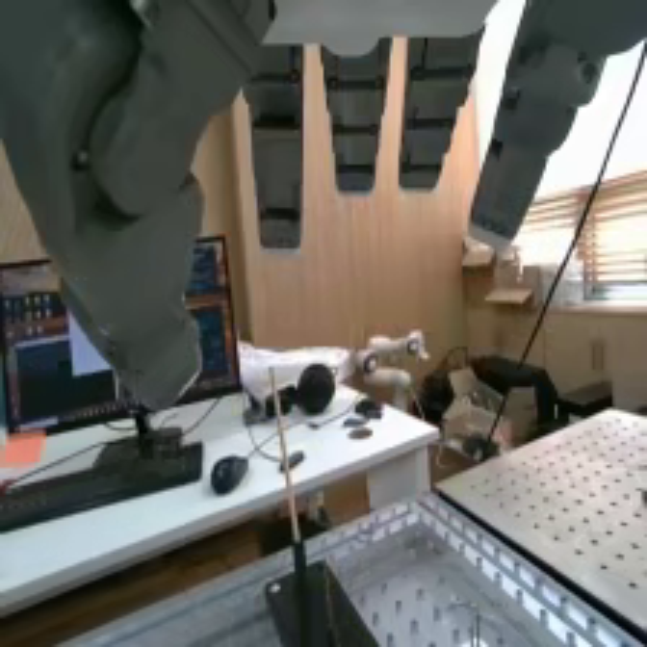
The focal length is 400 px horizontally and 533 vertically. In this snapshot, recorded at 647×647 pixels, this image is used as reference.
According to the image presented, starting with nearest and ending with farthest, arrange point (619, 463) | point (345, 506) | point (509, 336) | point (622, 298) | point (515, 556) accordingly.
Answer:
point (515, 556) → point (619, 463) → point (345, 506) → point (622, 298) → point (509, 336)

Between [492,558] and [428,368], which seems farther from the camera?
[428,368]

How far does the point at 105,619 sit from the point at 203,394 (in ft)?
3.77

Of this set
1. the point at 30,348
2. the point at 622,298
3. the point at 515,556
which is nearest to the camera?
the point at 515,556

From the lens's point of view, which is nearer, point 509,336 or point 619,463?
point 619,463

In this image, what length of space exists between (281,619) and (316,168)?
2692 millimetres

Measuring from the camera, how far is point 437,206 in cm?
332.2

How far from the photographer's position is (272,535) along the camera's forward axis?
1.08 m

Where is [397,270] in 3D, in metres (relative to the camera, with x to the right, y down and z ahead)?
(0.550, -0.311, 3.141)

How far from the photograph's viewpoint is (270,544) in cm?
104.9

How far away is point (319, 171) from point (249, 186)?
527 millimetres

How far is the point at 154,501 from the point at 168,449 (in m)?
0.20

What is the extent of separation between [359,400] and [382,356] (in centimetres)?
176.5

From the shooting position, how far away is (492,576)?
15.11 inches

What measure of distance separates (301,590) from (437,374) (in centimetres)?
306.4

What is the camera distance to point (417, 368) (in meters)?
3.24

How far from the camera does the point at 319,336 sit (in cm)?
283.9

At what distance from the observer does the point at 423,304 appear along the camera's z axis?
128.49 inches

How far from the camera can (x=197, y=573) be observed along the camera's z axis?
5.855 feet

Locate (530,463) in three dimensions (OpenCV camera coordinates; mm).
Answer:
(293, 155, 570)

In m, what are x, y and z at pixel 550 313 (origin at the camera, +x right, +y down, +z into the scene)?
(1.595, -0.048, 2.820)

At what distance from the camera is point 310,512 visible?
3.922 ft
